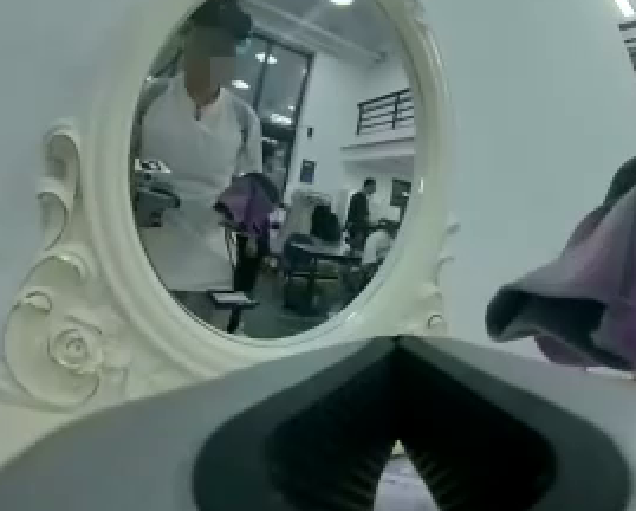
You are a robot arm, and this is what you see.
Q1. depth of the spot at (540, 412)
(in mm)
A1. 67 millimeters

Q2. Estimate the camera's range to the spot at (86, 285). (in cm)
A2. 38.8 centimeters

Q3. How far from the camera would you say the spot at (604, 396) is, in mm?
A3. 66 millimeters

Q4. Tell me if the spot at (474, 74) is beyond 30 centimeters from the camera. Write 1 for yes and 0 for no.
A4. 1

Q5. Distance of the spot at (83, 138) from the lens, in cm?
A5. 35.0 centimeters

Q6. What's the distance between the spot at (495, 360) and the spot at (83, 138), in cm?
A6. 42.5 centimeters

